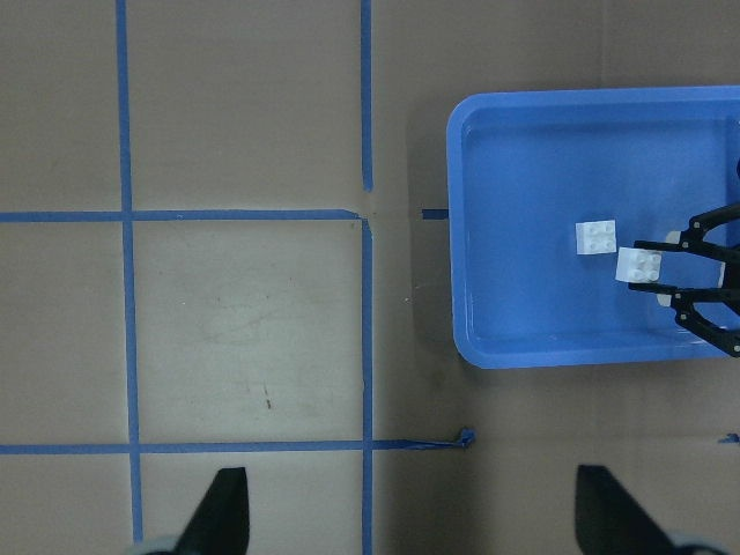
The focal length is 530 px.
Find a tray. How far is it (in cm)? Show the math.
Location: (520, 231)
Opposite edges: (592, 91), (601, 362)
Apparent size = √((601 − 592)² + (362 − 91)²) = 271 px
True size ≈ 26.2 cm
Distance = focal length × true size / apparent size = 530 × 26.2 / 271 = 51.2 cm
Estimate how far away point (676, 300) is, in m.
0.486
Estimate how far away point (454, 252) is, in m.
0.515
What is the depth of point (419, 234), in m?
0.545
